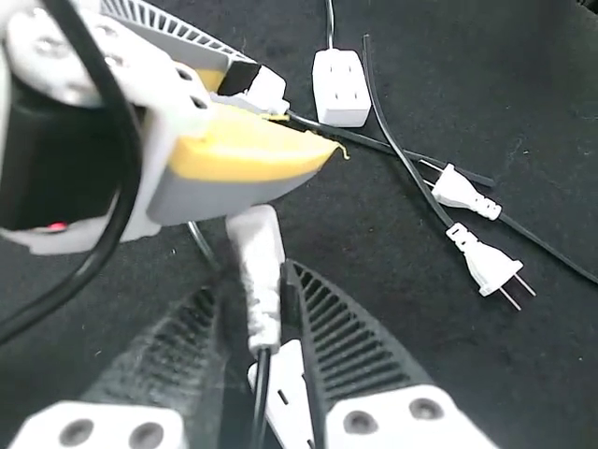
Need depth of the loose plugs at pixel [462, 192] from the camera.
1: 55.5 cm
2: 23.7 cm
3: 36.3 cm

2

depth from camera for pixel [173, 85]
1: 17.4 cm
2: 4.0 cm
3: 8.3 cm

3

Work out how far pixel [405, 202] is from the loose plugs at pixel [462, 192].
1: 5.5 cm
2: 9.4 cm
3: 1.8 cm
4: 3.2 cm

4

